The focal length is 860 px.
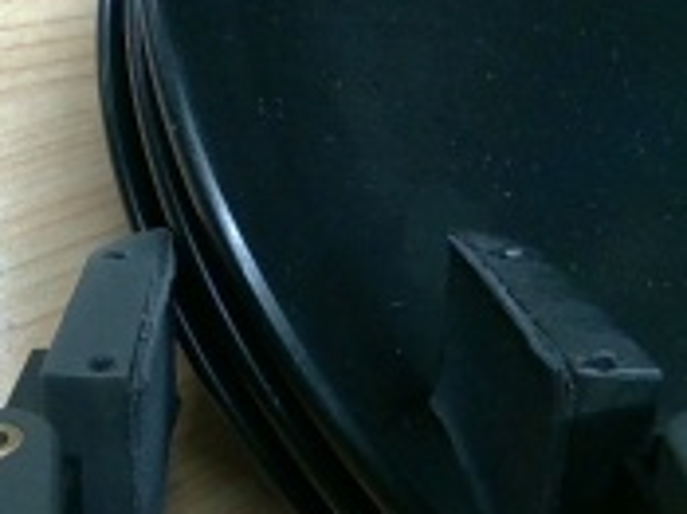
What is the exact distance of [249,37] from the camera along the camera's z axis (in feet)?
0.463

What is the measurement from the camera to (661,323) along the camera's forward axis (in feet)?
0.583

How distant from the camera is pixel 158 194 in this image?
99mm

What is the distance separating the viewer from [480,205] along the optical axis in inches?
6.42

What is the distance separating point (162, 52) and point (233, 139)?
2.7 cm

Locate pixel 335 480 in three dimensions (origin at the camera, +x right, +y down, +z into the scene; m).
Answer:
(-0.001, 0.023, 0.087)

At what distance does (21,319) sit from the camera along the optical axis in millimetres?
125

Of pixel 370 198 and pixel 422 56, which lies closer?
pixel 370 198

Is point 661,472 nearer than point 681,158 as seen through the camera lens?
Yes

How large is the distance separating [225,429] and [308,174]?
4.2cm

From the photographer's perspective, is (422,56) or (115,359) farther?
(422,56)

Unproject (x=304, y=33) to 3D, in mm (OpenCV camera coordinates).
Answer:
(-8, -41, 157)

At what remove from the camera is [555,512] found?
2.93 inches

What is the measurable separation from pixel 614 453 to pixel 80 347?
4.6 cm

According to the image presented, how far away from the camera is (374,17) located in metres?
0.172

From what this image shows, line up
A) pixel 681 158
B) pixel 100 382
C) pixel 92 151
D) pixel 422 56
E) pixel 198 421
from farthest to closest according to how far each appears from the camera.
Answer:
pixel 681 158 > pixel 422 56 > pixel 92 151 > pixel 198 421 > pixel 100 382

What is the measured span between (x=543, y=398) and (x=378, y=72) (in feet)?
0.339

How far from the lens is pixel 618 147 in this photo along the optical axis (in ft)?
0.628

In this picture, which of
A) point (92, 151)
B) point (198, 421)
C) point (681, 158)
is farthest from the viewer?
point (681, 158)

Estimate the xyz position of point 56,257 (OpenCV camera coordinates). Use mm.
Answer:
(-46, 0, 133)

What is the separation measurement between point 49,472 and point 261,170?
6.9 cm

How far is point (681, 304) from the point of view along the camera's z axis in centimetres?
18.3
